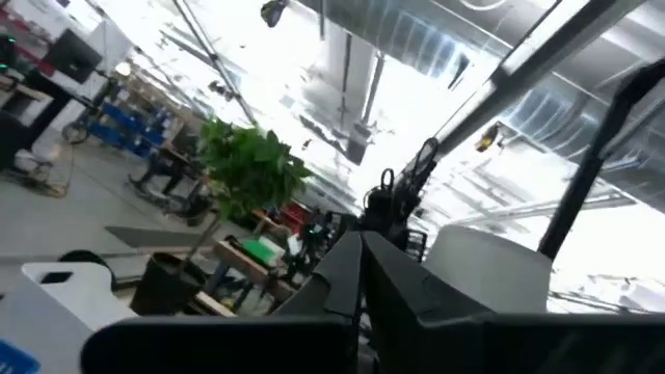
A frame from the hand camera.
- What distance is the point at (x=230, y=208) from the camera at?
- It's roughly 66.2 centimetres from the lens.
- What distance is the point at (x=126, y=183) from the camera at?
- It's roughly 526.1 centimetres from the lens.
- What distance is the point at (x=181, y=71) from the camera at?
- It's roughly 481.5 centimetres from the lens.
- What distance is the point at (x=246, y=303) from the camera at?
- It's roughly 281.1 centimetres from the lens.
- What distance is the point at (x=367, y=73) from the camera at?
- It's roughly 336.6 centimetres from the lens.
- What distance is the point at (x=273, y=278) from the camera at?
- It's roughly 185.1 centimetres from the lens.
